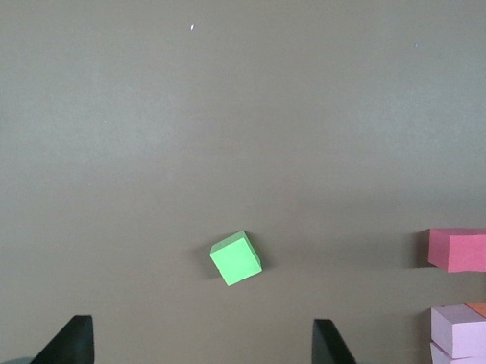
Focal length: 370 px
end effector tip to the green cube distance (cm): 41
